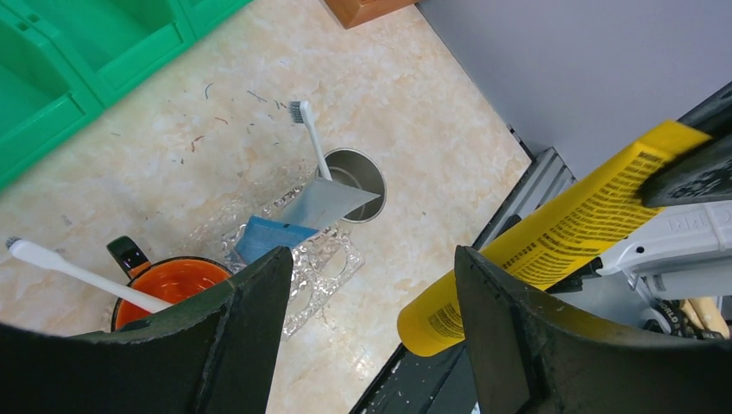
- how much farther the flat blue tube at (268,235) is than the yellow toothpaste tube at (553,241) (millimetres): 134
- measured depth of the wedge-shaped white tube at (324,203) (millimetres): 266
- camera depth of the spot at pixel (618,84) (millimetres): 607
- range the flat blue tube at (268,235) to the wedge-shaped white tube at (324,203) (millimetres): 45
